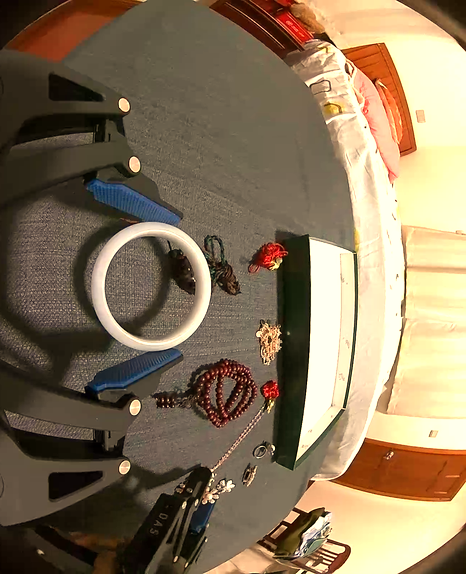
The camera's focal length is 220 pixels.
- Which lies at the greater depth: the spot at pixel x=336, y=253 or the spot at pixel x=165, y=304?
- the spot at pixel x=336, y=253
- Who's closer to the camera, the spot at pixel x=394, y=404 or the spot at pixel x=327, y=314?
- the spot at pixel x=327, y=314
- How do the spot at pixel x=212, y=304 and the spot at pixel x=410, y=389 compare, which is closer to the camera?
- the spot at pixel x=212, y=304
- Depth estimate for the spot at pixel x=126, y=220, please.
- 4.9in
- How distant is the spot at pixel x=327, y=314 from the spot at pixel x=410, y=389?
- 73.5in
